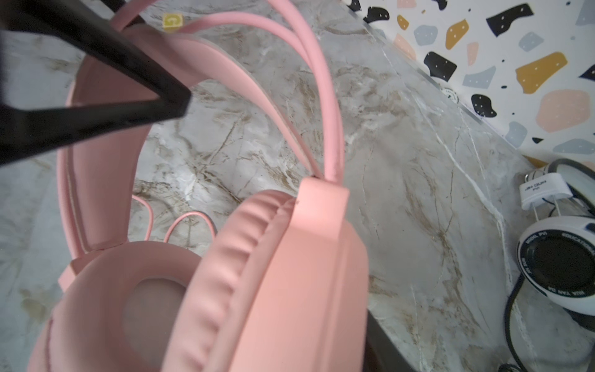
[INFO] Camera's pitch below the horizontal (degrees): 71°
